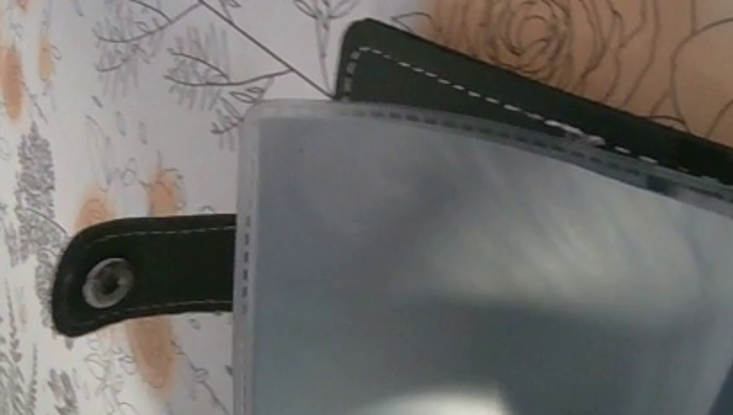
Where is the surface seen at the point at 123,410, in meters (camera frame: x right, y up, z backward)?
(-0.071, -0.059, -0.222)

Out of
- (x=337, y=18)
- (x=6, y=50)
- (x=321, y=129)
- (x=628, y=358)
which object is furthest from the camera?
(x=6, y=50)

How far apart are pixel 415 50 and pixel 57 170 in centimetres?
18.4

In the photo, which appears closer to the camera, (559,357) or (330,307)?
(559,357)

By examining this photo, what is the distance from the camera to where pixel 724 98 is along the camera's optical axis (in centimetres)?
8.2

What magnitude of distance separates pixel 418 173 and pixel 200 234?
1.96 inches

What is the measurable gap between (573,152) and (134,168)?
14.4 centimetres

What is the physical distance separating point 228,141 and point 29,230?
0.160m

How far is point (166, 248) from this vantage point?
0.135 m

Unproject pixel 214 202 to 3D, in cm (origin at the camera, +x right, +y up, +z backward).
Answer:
(-3.4, 0.1, -17.1)

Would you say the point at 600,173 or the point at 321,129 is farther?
the point at 321,129

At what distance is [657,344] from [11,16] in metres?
0.281

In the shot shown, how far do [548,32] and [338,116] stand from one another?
0.101ft

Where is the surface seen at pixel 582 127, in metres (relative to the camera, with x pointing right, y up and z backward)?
(0.025, 0.009, -0.090)

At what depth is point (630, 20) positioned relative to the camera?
0.089m

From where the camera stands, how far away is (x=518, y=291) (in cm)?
9.7

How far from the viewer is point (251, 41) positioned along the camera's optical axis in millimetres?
154

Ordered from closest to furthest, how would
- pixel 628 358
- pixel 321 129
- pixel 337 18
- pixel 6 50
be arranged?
1. pixel 628 358
2. pixel 321 129
3. pixel 337 18
4. pixel 6 50

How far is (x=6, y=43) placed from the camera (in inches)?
11.74

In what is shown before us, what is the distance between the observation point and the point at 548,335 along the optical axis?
9.5 cm

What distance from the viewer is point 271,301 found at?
12.0 cm

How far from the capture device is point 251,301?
0.122 metres

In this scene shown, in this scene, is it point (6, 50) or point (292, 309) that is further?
point (6, 50)
